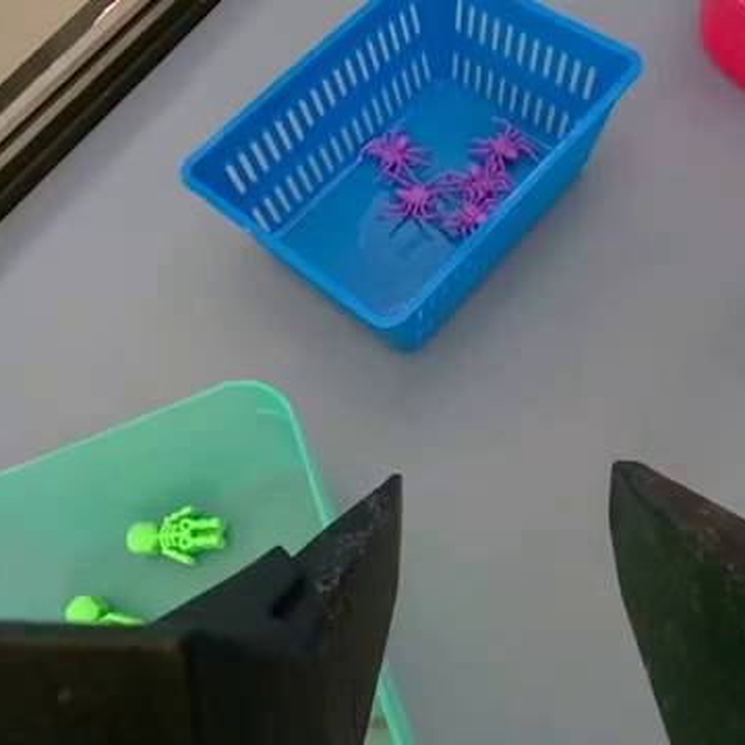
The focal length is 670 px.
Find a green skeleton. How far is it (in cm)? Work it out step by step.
Location: (185, 534)
Endpoints: (127, 535), (224, 535)
Span in the image = 224 - 127 = 97 px
Real span: about 3.6 cm
Depth = focal length * real span / span in the image = 670 * 3.6 / 97 = 24.9 cm
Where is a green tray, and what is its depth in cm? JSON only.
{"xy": [11, 545], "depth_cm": 22.8}
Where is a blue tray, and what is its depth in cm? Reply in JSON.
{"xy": [429, 69], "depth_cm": 32.2}
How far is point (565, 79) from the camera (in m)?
0.285
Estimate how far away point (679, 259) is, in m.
0.287
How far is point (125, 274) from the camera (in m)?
0.307
